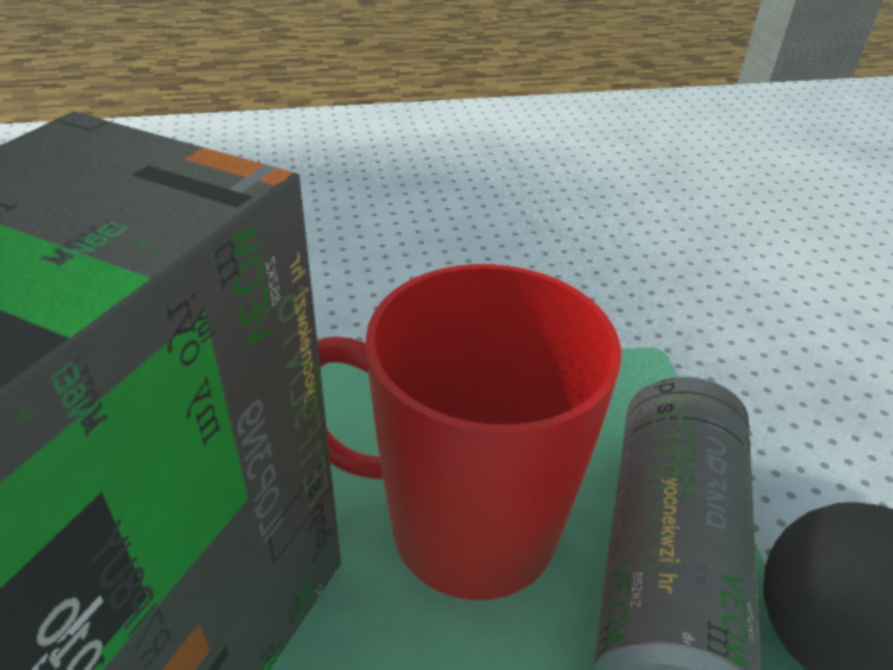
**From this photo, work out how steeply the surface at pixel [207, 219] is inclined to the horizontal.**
0 degrees

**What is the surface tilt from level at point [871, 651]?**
65 degrees

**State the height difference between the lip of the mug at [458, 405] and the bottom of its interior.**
106 millimeters

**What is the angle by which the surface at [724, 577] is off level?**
21 degrees

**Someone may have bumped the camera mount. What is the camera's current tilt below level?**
40 degrees

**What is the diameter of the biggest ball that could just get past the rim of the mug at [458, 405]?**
80 millimeters

